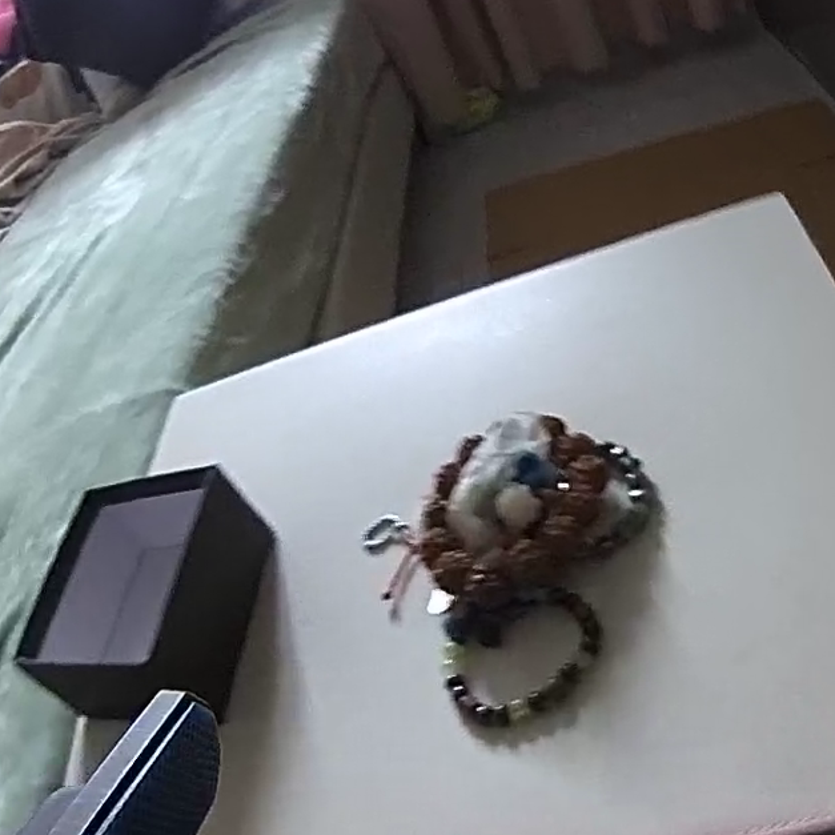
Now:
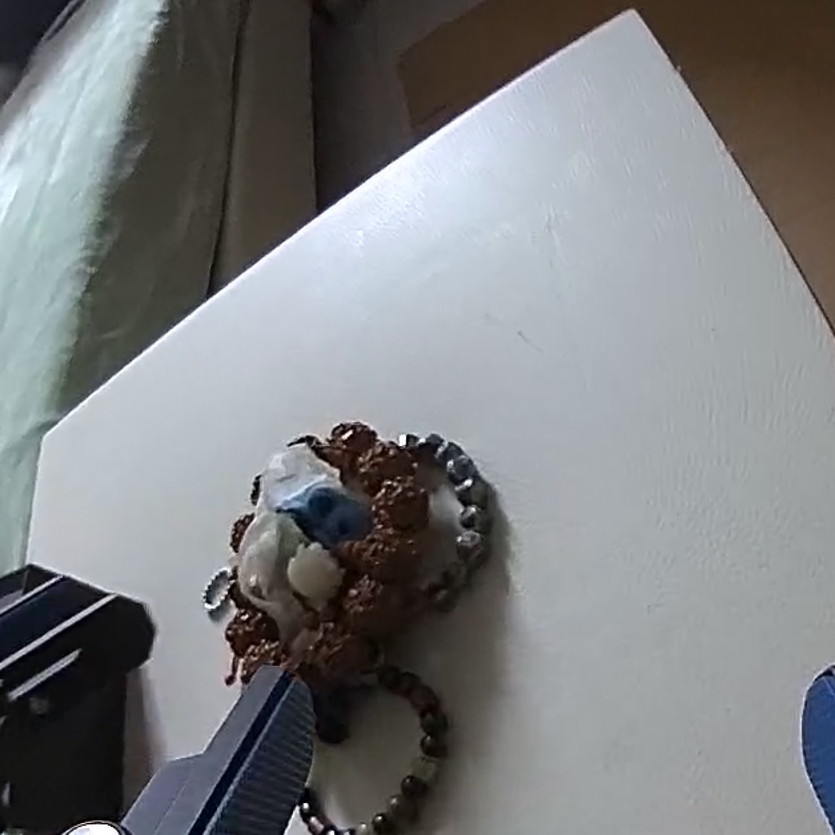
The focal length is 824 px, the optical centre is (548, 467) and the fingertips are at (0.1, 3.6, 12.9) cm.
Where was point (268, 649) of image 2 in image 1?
[459, 556]
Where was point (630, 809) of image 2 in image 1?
[749, 692]
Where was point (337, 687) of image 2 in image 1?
[508, 599]
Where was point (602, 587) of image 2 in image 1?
[739, 562]
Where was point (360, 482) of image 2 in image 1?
[558, 455]
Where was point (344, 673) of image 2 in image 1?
[525, 582]
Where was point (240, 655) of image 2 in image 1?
[427, 560]
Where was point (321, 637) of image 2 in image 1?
[519, 549]
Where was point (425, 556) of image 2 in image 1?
[601, 514]
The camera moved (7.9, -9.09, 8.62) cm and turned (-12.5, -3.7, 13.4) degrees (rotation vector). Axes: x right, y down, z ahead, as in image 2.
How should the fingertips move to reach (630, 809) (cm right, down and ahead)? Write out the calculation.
In image 1: (749, 692)
Lens distortion: significant, but it mostly cancels in the depth
Without the rotation = (749, 692) rotated by (12.5, 3.7, -13.4) degrees = (825, 453)
Parallax in y = 453 - 809 = -356 px
Pixels from centre = 453 - 467 = -14 px
Depth = (focal length * move down - pixels from centre * move ahead) / parallax = (824 * (-9.09) - (-14) * 8.62) / (-356) = (-7490.16 - (-120.68)) / (-356) = -7369.48 / (-356) = 20.7 cm
Right of the camera ≈ 2.2 cm
Down from the camera ≈ 9.2 cm
From the fingertips = (right, down, depth) - fingertips = (2.2, 9.2, 20.7) - (0.1, 3.6, 12.9) = (2.1, 5.6, 7.8) cm
Between the fingers? no
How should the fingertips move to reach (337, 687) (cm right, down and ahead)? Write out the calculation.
In image 1: (508, 599)
Lens distortion: small
Without the rotation = (508, 599) rotated by (12.5, 3.7, -13.4) degrees = (572, 419)
Parallax in y = 419 - 687 = -268 px
Pixels from centre = 419 - 467 = -48 px
Depth = (focal length * move down - pixels from centre * move ahead) / parallax = (824 * (-9.09) - (-48) * 8.62) / (-268) = (-7490.16 - (-413.76)) / (-268) = -7076.4 / (-268) = 26.4 cm
Right of the camera ≈ -7.1 cm
Down from the camera ≈ 7.4 cm
From the fingertips = (right, down, depth) - fingertips = (-7.1, 7.4, 26.4) - (0.1, 3.6, 12.9) = (-7.2, 3.8, 13.5) cm
Between the fingers? no
